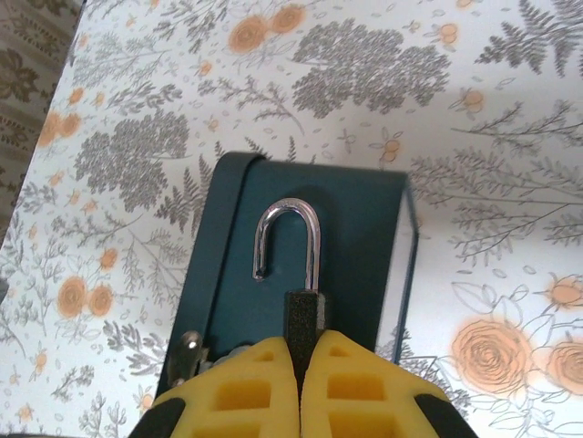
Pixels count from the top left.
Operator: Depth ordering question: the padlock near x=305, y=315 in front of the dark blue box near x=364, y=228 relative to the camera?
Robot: Yep
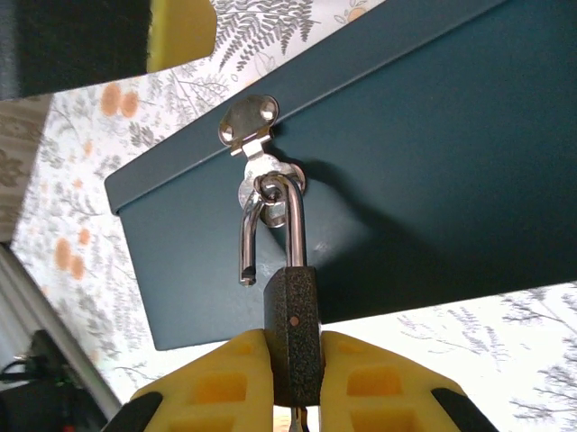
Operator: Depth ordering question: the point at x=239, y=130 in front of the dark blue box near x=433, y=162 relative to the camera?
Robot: Nope
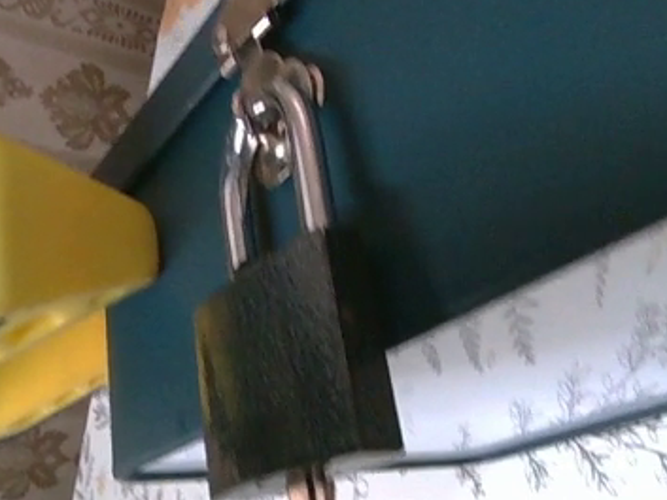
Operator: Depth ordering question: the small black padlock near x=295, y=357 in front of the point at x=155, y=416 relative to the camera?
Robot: Yep
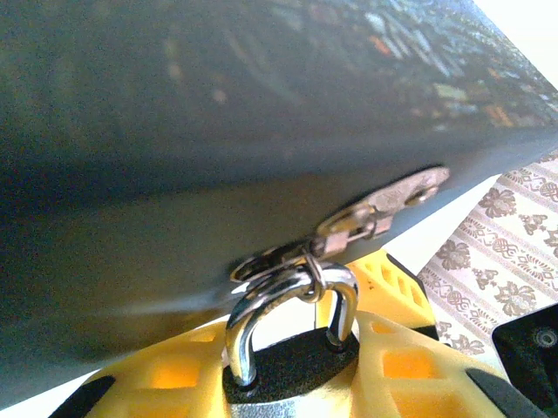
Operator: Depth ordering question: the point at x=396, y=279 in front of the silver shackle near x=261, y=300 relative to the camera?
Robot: Nope
